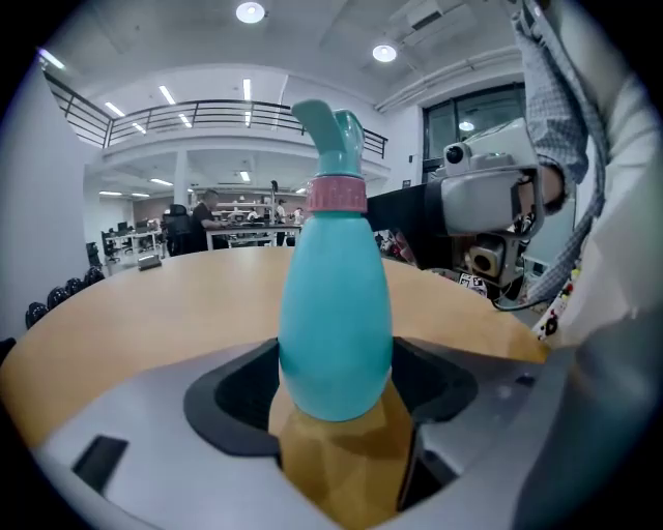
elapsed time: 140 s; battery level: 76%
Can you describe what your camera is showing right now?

A teal bottle with a pink collar stands between gripper jaws at a light wooden table, with a person's arm and another device on the right and a bright office with a railed upper level behind.

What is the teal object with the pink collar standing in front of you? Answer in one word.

Bottle

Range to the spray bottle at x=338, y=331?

6.3 cm

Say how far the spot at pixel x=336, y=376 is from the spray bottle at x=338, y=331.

2.4 cm

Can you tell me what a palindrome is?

A palindrome is a word or phrase that reads the same forwards and backwards, such as 'level'.

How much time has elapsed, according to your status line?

140 seconds

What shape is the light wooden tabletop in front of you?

Rounded, with a curved edge

